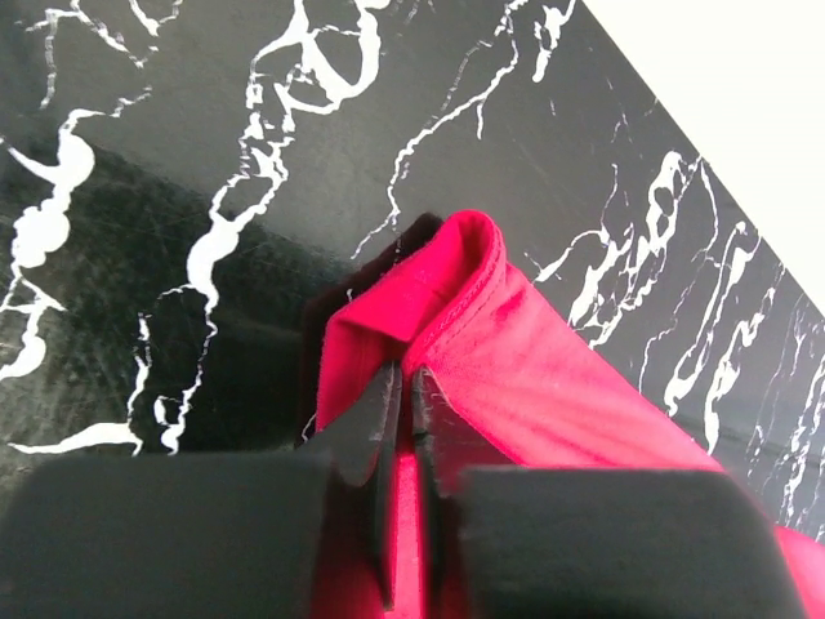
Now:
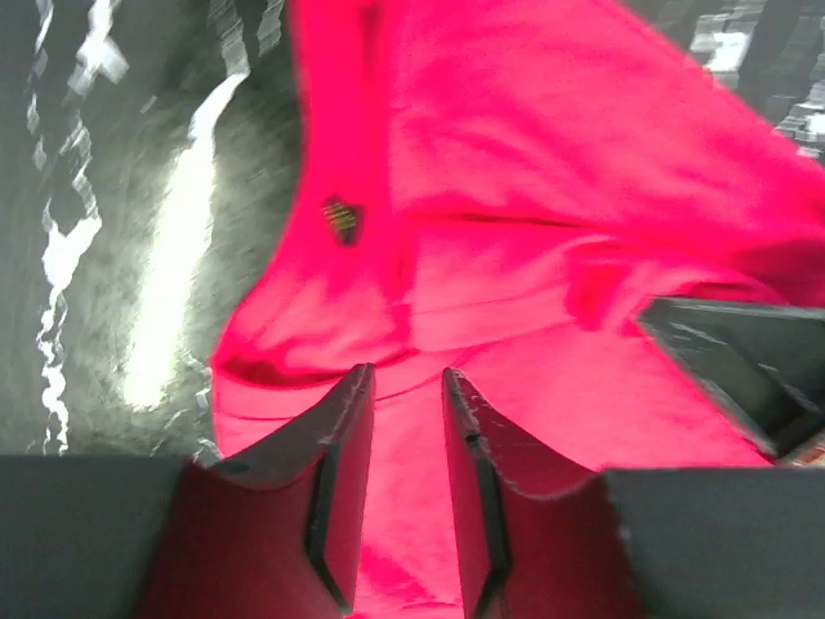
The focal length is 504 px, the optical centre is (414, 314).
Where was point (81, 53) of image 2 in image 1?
out of view
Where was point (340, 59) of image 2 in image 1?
out of view
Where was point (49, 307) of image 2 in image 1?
out of view
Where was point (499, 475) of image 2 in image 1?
on the gripper
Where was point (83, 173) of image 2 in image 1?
out of view
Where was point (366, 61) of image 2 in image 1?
out of view
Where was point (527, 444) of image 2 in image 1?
on the gripper
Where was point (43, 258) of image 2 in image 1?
out of view
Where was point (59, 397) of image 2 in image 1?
out of view
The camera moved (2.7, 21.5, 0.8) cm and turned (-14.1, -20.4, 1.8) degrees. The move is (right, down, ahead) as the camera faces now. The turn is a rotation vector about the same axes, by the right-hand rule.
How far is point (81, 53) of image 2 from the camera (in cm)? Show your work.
In image 1: out of view, so can't triangulate
Estimated depth ≈ 16.4 cm
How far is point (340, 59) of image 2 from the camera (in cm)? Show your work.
In image 1: out of view, so can't triangulate
Estimated depth ≈ 17.9 cm
